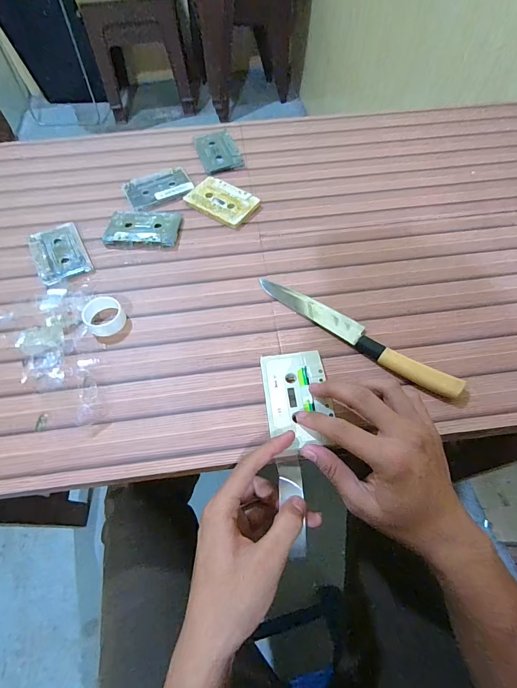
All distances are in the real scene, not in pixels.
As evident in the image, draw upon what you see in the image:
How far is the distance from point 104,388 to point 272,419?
0.18 m

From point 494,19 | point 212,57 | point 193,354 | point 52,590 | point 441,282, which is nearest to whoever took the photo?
point 193,354

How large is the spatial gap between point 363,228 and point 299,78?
226.9 centimetres

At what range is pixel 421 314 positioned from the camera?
0.39 m

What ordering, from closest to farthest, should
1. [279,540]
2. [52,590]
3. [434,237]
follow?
[279,540] → [434,237] → [52,590]

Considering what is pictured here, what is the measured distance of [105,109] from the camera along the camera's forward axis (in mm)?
1999

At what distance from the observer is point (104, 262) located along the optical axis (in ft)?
1.45

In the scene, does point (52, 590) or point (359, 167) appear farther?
point (52, 590)

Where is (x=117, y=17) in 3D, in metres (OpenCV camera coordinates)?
(-0.749, -1.733, 1.754)

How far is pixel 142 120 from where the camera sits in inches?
79.31

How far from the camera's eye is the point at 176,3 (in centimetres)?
175.2

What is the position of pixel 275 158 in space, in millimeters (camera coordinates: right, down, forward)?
(29, -314, 560)

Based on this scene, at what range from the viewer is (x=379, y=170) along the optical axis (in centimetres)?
52.4

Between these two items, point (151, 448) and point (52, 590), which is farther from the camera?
point (52, 590)

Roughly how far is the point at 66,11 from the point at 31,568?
2467 millimetres

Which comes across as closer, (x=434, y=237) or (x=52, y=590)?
(x=434, y=237)

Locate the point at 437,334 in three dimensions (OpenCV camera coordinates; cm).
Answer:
(20.3, -1.0, 37.5)

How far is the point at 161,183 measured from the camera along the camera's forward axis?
1.681ft

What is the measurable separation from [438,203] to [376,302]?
22.0 cm

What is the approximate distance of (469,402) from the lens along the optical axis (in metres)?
0.33

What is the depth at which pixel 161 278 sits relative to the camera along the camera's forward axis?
42.7 centimetres

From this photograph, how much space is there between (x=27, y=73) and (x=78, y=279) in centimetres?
249.1

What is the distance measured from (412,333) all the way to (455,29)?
0.93 m
